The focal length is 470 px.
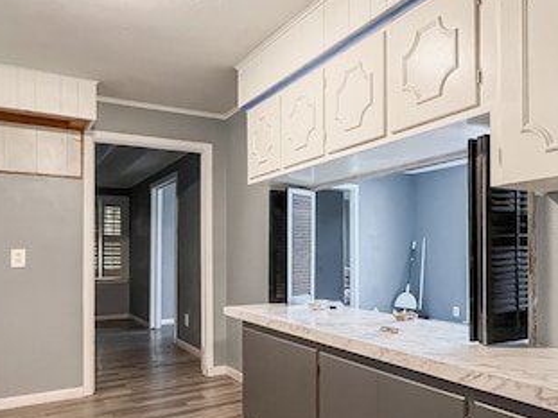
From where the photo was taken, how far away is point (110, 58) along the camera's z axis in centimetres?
331

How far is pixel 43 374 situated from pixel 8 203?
50.7 inches

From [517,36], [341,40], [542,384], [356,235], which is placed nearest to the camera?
[542,384]

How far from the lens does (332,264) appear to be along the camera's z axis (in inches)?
141

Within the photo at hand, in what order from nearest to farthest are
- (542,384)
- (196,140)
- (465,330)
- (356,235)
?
1. (542,384)
2. (465,330)
3. (356,235)
4. (196,140)

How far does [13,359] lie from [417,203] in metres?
4.42

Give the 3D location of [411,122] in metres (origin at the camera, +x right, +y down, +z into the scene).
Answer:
(0.53, -0.33, 1.86)

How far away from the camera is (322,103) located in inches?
96.7

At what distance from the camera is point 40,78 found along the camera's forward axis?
364cm

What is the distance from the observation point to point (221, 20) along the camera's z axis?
2746 mm

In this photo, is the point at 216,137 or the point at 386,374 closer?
the point at 386,374

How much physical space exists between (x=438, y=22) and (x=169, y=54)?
1944mm

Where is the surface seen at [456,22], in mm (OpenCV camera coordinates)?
(639, -652, 1689)

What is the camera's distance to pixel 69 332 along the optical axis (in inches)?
147

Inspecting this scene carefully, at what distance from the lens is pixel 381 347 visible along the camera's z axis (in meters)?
1.68

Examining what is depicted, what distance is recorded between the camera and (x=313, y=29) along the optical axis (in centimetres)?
254

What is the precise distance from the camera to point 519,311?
1.61m

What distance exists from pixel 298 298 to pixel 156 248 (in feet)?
14.0

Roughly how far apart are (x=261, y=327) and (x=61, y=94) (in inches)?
92.2

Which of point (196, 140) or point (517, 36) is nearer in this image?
point (517, 36)

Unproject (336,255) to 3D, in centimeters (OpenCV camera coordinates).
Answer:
(46, 37, 360)

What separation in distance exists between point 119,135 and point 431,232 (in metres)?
3.70
